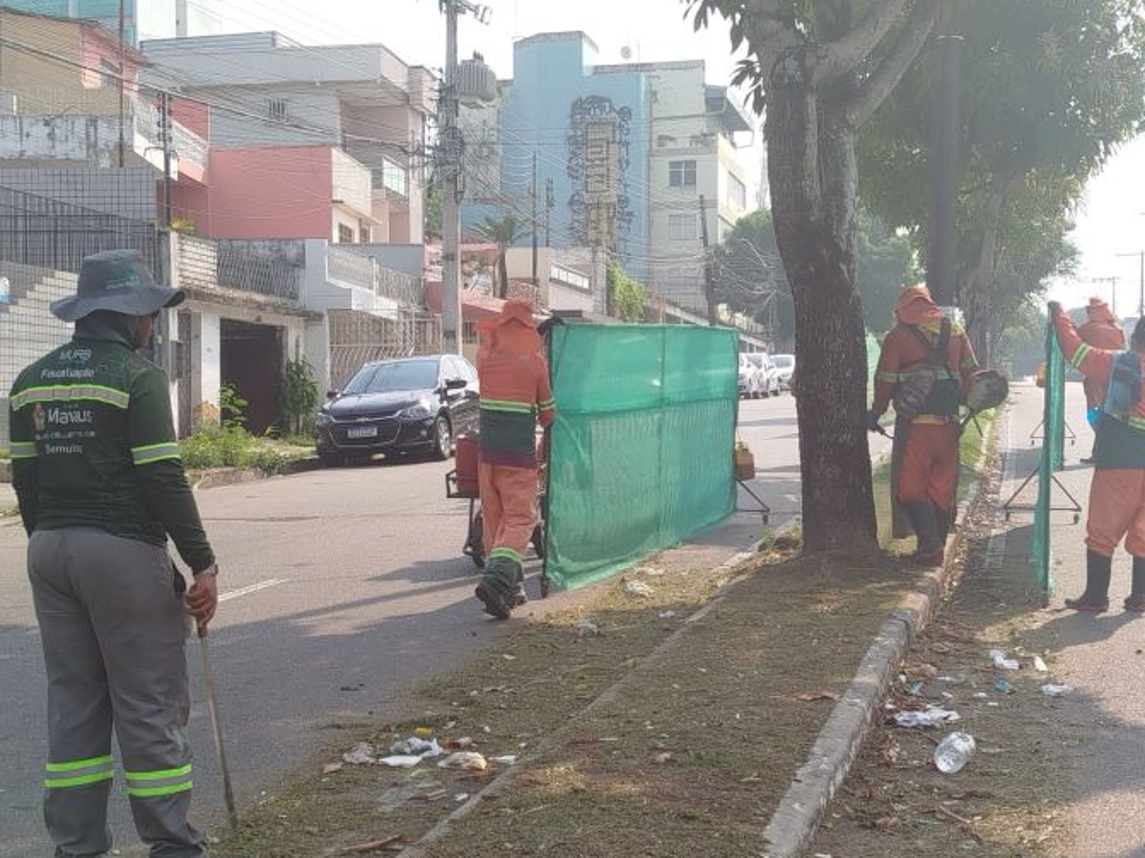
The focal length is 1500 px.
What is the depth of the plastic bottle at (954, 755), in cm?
627.7
